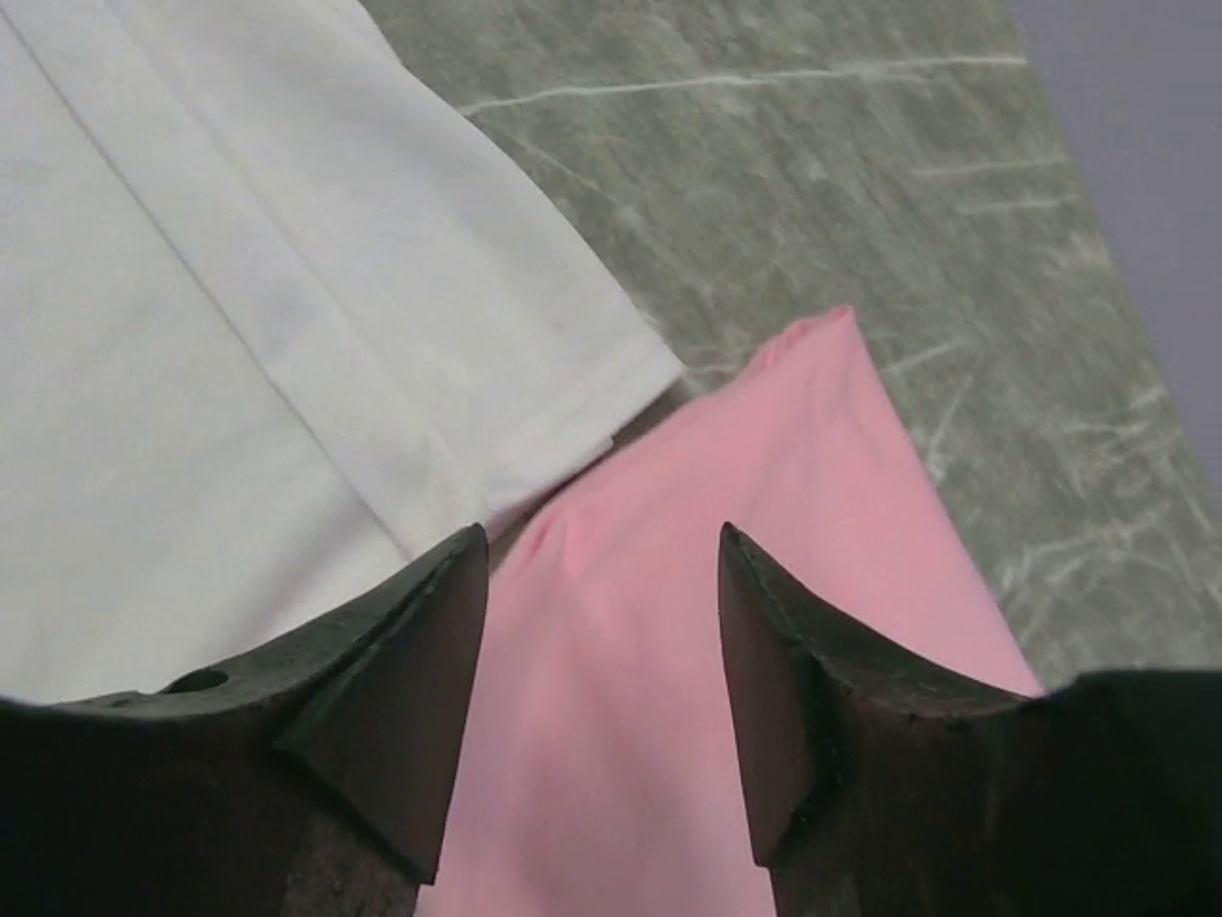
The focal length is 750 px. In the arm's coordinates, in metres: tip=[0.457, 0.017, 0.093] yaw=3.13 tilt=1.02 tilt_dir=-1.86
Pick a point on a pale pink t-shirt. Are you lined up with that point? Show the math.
Pale pink t-shirt: at (596, 793)
Spot straight below the gripper: (516, 539)
Error right in the image ≈ 0.018 m
Error up in the image ≈ -0.066 m
Image right, in the arm's axes = (cos(yaw), sin(yaw)) = (cos(3.13), sin(3.13)) = (-1.000, 0.012)
Image up, in the arm's axes = (-sin(yaw), cos(yaw)) = (-0.012, -1.000)
Move = error right * image right + error up * image up = 0.018 * (-1.000, 0.012) + (-0.066) * (-0.012, -1.000) = (-0.017, 0.066) m
New position = tip + move = (0.457, 0.017) + (-0.017, 0.066) = (0.440, 0.083) m
Distance to move = sqrt((-0.017)^2 + 0.066^2) = 0.068 m
Lined up (within 0.02 m)? 0.068 >= 0.02, so no
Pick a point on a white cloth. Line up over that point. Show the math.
White cloth: at (312, 339)
Spot straight below the gripper: (516, 539)
Error right in the image ≈ -0.054 m
Error up in the image ≈ 0.054 m
Image right, in the arm's axes = (cos(yaw), sin(yaw)) = (cos(3.13), sin(3.13)) = (-1.000, 0.012)
Image up, in the arm's axes = (-sin(yaw), cos(yaw)) = (-0.012, -1.000)
Move = error right * image right + error up * image up = -0.054 * (-1.000, 0.012) + 0.054 * (-0.012, -1.000) = (0.053, -0.055) m
New position = tip + move = (0.457, 0.017) + (0.053, -0.055) = (0.510, -0.038) m
Distance to move = sqrt(0.053^2 + (-0.055)^2) = 0.076 m
Lined up already (within 0.02 m)? 0.076 >= 0.02, so no
